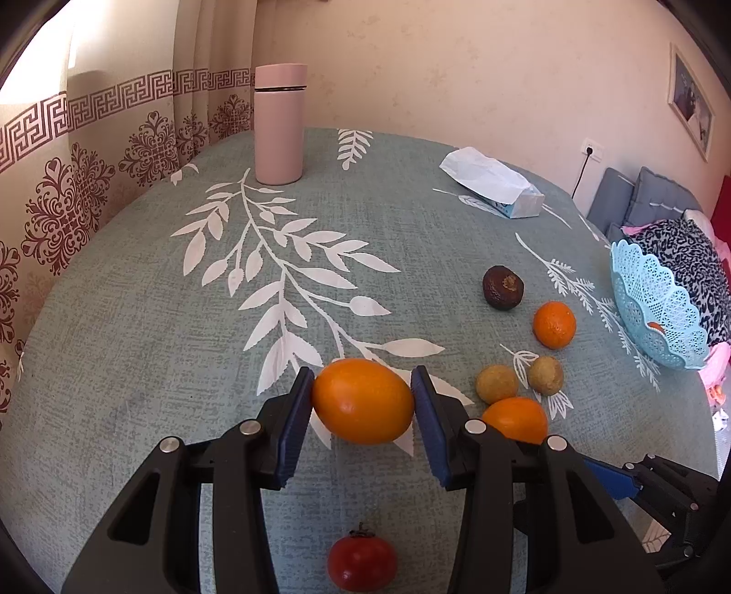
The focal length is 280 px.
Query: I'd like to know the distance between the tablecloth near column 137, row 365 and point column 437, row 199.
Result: 14.1 in
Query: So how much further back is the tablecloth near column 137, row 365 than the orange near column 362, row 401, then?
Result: 1.1 in, approximately.
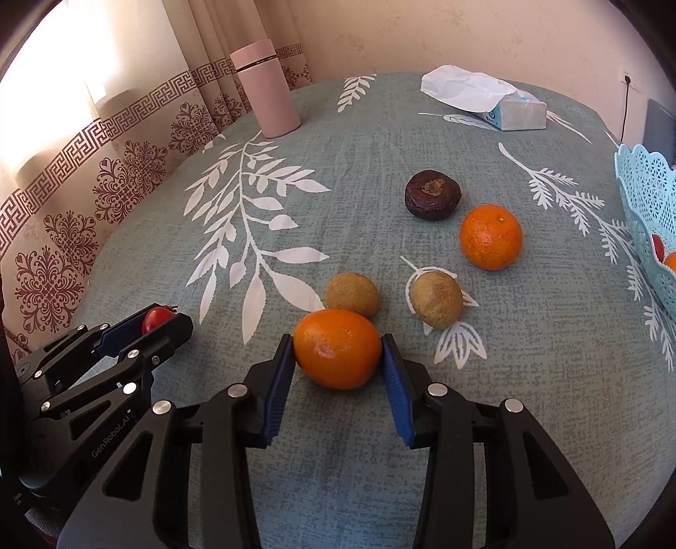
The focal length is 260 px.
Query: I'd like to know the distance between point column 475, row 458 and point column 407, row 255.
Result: 4.8 in
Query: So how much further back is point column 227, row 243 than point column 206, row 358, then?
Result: 2.7 in, approximately.
